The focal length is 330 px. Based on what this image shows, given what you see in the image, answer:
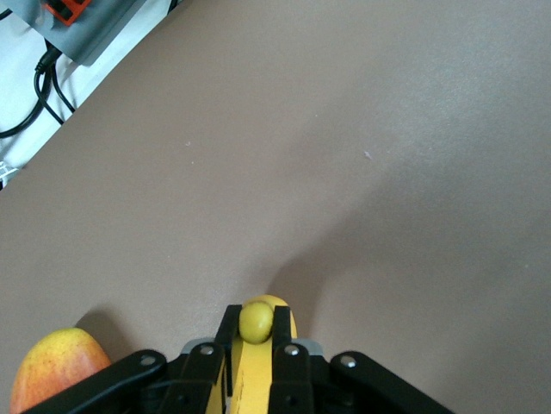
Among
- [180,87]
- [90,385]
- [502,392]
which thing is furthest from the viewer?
[180,87]

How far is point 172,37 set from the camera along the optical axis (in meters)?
0.258

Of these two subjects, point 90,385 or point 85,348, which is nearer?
point 90,385

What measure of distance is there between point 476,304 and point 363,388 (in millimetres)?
156

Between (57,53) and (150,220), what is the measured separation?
0.497 ft

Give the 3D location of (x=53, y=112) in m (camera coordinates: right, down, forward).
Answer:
(-0.184, -0.080, 0.271)

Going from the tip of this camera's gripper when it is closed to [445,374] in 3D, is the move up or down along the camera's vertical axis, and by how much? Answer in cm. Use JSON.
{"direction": "down", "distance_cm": 4.3}

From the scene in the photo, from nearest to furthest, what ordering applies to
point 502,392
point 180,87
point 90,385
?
point 90,385 < point 502,392 < point 180,87

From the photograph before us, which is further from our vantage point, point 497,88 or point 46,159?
point 46,159

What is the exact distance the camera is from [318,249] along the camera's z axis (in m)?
0.230

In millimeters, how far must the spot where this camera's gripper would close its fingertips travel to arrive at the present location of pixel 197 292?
87

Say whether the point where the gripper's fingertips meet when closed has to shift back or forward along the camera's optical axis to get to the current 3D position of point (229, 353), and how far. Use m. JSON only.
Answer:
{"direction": "back", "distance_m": 0.037}

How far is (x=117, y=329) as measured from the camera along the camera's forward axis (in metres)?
0.241

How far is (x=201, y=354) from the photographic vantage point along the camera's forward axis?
0.382ft

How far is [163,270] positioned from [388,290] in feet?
0.520

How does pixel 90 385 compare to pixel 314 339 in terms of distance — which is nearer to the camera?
pixel 90 385

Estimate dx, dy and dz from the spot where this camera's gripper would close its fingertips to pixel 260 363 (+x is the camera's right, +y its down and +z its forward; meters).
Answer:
(0.002, 0.006, -0.015)

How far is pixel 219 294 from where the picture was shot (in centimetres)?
23.5

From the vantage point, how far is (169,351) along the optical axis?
0.771ft

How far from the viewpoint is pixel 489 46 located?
0.751 ft

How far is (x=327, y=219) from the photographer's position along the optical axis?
0.231 metres

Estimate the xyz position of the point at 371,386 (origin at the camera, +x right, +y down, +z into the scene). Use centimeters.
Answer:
(2.7, 5.2, 9.7)

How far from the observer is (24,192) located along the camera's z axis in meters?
0.261

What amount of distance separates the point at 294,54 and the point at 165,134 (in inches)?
4.44

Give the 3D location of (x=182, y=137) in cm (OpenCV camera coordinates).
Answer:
(-7.2, -5.5, 24.9)

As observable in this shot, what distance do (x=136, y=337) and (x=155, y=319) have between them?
0.019 metres

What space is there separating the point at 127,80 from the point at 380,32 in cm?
19.5
